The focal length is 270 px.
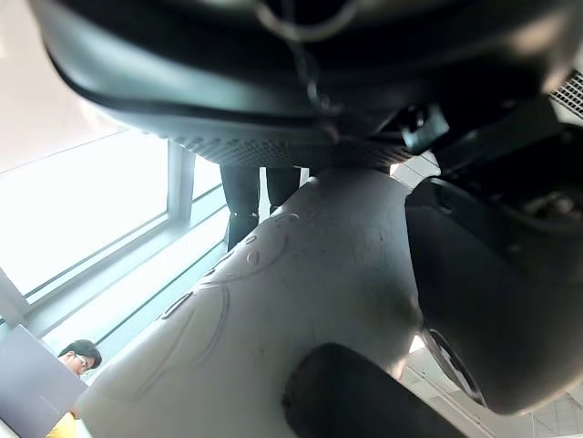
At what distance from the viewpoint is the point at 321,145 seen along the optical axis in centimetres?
6.8

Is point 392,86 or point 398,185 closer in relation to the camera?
point 392,86

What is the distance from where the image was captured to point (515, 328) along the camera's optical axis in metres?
0.05

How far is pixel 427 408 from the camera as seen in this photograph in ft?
0.15

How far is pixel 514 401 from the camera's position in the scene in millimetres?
55

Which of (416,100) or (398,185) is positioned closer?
(416,100)

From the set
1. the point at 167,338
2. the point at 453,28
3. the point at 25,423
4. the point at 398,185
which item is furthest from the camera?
the point at 25,423

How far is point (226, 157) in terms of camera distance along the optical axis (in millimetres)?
79

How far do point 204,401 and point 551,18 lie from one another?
0.264ft

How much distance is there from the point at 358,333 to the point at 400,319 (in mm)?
13

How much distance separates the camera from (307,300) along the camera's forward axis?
0.205 feet

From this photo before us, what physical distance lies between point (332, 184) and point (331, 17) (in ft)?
0.17

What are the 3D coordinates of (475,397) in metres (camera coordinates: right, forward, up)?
(0.039, 0.062, -0.037)

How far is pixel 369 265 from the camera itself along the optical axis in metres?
0.07

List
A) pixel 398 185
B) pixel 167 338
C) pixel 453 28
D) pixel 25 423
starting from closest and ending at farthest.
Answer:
pixel 453 28 < pixel 167 338 < pixel 398 185 < pixel 25 423

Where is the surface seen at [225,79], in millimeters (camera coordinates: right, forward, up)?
(-13, 44, 25)

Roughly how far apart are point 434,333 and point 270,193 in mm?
87

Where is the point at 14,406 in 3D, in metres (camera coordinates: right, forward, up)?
(-0.999, 0.897, -0.593)

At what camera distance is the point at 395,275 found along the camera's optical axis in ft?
0.24

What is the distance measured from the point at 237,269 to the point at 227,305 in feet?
0.03

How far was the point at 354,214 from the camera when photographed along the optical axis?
0.263 ft

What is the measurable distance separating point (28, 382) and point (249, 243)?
1387 mm

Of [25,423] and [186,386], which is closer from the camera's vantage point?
[186,386]
